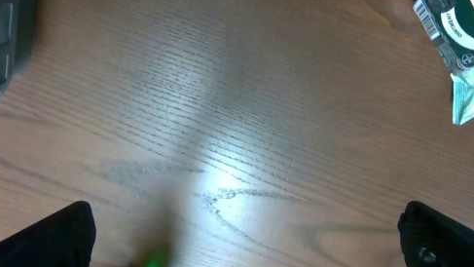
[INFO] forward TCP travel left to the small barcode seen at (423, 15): 0.166 meters
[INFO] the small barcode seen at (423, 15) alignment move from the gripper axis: Right 0.132 meters, then up 0.033 meters
